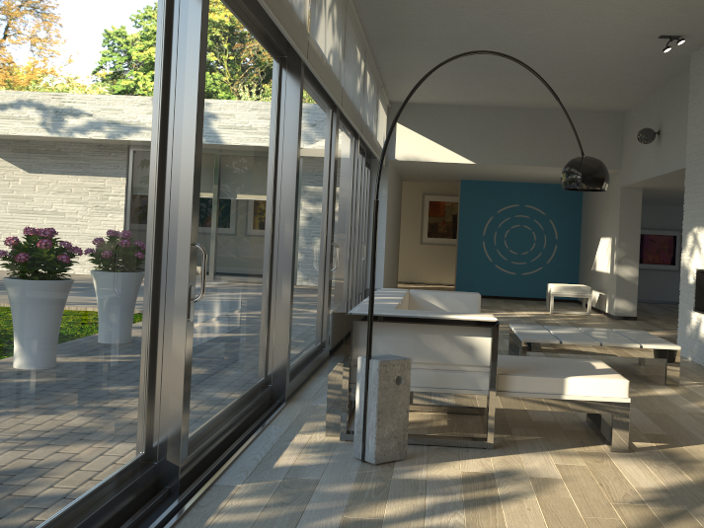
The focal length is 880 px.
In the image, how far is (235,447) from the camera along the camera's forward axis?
4.24 meters

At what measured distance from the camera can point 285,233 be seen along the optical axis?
5357 millimetres

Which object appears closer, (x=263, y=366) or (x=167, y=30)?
(x=167, y=30)

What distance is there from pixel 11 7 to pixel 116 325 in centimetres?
121

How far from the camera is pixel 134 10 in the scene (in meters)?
3.12

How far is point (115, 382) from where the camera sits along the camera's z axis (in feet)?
10.3

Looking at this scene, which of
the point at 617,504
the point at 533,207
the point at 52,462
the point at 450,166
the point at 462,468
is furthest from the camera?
the point at 533,207

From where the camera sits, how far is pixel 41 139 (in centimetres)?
248

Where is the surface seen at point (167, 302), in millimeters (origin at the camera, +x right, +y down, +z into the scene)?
(-723, 150, 3509)

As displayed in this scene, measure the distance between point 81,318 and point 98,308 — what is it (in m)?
0.13

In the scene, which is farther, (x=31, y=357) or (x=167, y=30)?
(x=167, y=30)

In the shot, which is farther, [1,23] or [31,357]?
[31,357]

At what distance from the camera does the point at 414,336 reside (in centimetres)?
448

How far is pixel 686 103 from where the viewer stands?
365 inches

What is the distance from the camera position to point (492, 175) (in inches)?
582

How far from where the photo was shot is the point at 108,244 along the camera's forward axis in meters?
3.00

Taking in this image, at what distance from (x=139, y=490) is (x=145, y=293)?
732 millimetres

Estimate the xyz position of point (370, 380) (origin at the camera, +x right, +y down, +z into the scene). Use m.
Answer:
(0.09, 0.53, 4.02)

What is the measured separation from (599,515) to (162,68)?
2.42 m

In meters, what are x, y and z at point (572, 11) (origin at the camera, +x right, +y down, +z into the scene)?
(1.88, -2.16, 7.32)

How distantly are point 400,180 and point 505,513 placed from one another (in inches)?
534

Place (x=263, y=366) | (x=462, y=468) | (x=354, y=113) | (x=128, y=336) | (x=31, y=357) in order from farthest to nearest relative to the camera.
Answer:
(x=354, y=113) → (x=263, y=366) → (x=462, y=468) → (x=128, y=336) → (x=31, y=357)

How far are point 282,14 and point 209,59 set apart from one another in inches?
34.4
